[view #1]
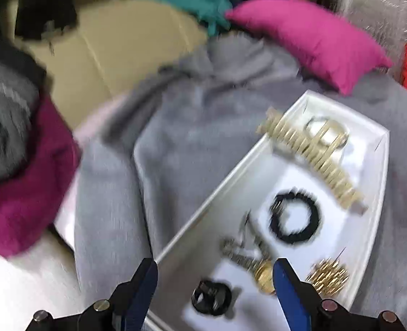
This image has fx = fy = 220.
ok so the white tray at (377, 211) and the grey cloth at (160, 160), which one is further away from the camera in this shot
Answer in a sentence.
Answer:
I'd go with the grey cloth.
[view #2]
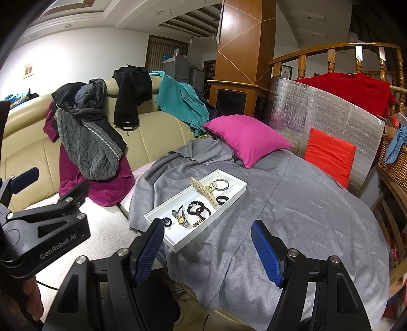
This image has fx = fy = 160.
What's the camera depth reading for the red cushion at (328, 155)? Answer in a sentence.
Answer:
I'd say 82.4 cm.
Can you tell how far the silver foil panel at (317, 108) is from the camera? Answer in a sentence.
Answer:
It's 84.8 cm away.
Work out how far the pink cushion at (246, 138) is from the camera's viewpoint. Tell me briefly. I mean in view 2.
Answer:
Looks like 73.0 cm.
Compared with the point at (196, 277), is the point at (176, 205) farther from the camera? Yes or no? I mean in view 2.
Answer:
Yes.
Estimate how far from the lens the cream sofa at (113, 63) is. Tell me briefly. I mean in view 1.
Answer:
Maybe 37.0 cm.
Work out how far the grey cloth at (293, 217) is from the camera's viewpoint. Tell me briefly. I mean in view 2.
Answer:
48.6 cm.
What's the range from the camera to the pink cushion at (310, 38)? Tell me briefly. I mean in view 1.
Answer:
Around 39.4 cm.
